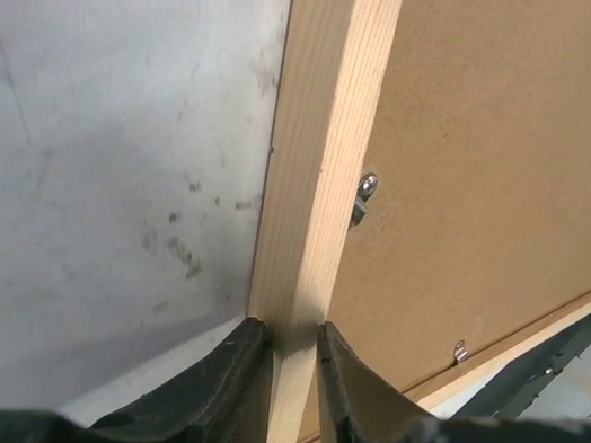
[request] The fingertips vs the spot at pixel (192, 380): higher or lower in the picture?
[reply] Higher
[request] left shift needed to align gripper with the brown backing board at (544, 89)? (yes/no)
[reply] No
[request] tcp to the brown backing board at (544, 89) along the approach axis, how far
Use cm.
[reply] 10.0
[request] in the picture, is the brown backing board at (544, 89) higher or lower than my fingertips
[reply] Higher
